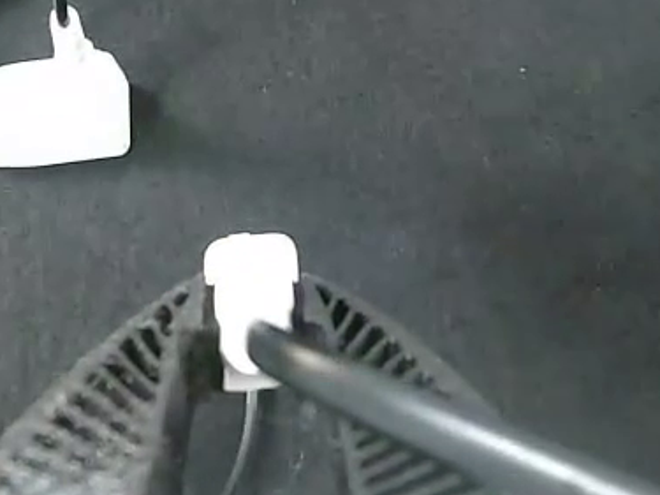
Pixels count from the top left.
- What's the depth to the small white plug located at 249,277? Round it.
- Roughly 5 inches from the viewpoint.
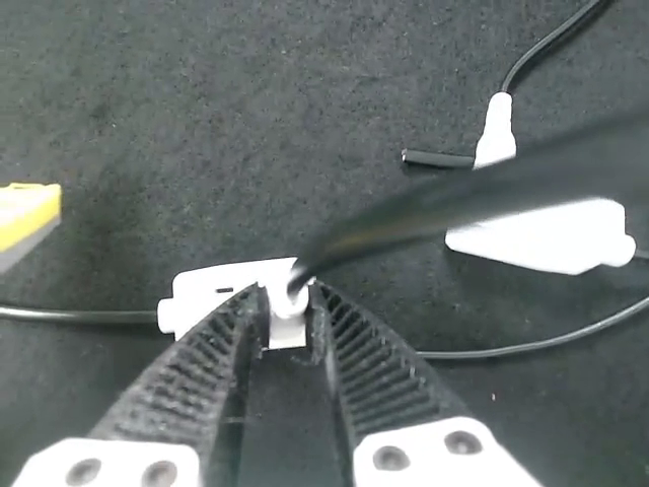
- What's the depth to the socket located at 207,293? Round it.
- Roughly 6 inches from the viewpoint.
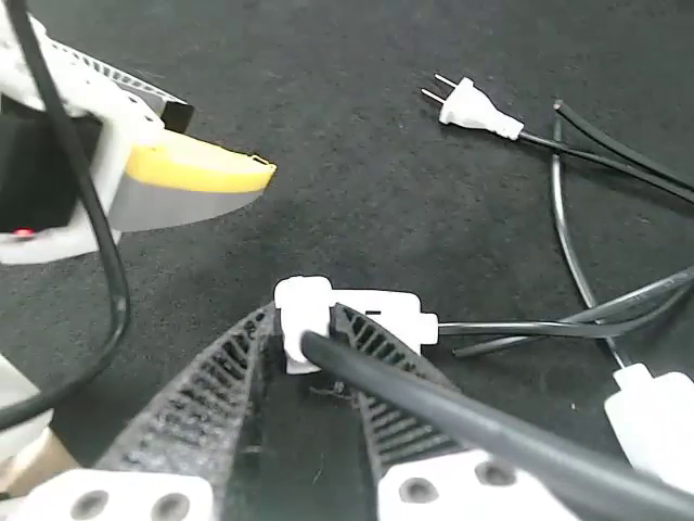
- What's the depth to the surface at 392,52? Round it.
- Roughly 11 inches from the viewpoint.
